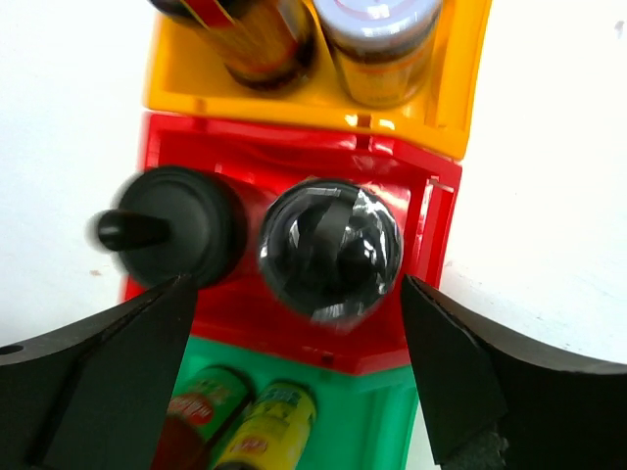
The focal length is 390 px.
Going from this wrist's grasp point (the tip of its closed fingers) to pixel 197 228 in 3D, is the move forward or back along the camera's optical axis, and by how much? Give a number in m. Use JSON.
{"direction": "forward", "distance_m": 0.021}

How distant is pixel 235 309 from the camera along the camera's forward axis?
239 millimetres

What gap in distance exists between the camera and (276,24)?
19.6 cm

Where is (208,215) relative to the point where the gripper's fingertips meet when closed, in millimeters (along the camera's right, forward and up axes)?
(-40, 20, 28)

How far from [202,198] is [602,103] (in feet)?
0.814

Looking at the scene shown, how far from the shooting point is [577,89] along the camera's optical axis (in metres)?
0.238

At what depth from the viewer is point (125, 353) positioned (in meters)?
0.093

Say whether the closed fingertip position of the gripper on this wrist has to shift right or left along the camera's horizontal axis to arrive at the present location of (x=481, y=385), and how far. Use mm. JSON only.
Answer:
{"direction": "right", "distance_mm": 41}

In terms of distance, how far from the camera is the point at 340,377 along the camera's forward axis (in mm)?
198

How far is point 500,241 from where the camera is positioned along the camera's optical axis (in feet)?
0.828

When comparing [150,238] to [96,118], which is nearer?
[150,238]

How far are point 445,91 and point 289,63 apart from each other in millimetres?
94

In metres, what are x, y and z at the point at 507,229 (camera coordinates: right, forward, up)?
(0.128, 0.251, 0.007)

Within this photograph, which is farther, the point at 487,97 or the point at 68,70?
the point at 68,70

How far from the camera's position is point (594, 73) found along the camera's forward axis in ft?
0.775

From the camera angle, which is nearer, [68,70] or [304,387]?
[304,387]

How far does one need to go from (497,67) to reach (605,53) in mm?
62

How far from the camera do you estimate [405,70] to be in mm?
203

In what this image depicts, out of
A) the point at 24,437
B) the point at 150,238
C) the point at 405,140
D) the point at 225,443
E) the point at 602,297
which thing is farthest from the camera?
the point at 602,297

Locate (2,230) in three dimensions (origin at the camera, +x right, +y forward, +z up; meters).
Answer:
(-0.273, 0.332, 0.009)

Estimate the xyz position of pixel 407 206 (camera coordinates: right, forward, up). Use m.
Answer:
(0.063, 0.260, 0.024)

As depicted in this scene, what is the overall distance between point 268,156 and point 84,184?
179mm

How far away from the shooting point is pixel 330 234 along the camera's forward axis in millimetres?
153

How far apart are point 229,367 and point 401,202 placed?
6.83 inches

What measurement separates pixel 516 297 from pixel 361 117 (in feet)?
0.530

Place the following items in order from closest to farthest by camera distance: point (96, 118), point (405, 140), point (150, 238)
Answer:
point (150, 238) < point (405, 140) < point (96, 118)

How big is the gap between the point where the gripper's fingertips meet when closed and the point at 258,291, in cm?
12.8
